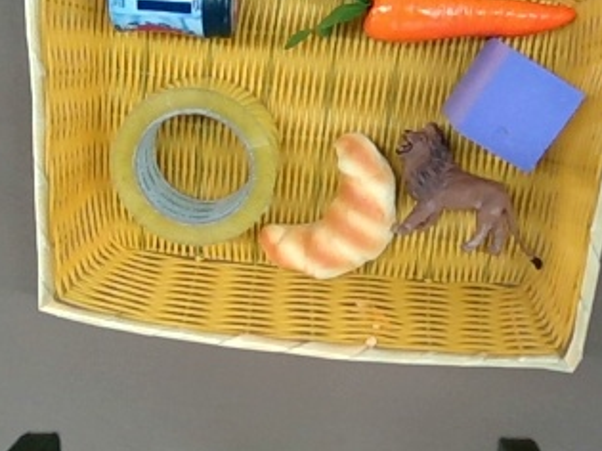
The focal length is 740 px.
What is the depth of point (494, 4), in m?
0.49
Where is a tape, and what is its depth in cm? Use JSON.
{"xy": [171, 213], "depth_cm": 52.3}
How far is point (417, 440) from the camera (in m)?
0.62
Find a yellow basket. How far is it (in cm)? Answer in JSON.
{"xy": [430, 302], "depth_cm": 55.8}
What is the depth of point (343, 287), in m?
0.56
